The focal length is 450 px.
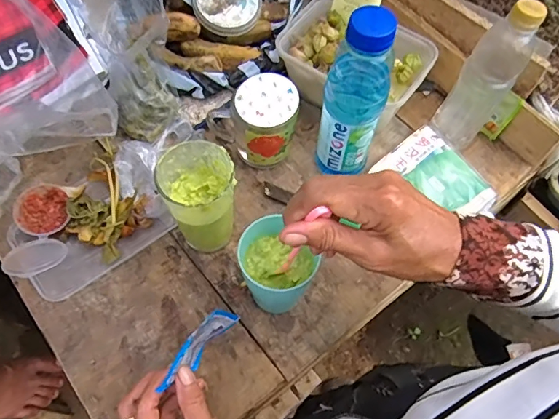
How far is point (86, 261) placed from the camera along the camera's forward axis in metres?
0.504

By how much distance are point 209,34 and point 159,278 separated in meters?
0.316

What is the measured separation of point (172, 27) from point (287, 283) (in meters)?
0.351

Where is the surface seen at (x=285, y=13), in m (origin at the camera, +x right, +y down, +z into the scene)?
(0.008, -0.262, 0.607)

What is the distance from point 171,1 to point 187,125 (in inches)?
6.55

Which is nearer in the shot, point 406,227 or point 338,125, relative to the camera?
point 406,227

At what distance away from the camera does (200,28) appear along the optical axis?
0.565 m

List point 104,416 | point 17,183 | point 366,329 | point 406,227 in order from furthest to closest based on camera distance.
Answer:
point 366,329
point 17,183
point 104,416
point 406,227

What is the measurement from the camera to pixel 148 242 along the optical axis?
51.3 centimetres

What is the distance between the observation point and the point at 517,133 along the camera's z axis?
0.564 meters

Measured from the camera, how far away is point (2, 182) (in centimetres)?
52.3

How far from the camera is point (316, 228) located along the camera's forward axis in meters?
0.287

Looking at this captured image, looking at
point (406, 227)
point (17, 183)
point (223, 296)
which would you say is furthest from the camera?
point (17, 183)

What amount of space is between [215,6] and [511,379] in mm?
515

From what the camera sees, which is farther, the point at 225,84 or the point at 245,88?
the point at 225,84

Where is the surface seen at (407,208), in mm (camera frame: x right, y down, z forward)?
(76, -1, 271)

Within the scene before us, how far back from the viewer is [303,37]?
1.860ft

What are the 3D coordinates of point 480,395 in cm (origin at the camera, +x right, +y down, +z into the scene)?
(10.0, 9.3, 22.7)

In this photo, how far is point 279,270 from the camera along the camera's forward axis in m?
0.420

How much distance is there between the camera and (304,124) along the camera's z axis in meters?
0.592

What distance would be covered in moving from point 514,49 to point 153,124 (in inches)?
16.03

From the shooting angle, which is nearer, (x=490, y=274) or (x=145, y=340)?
(x=490, y=274)

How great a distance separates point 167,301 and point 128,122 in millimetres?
222
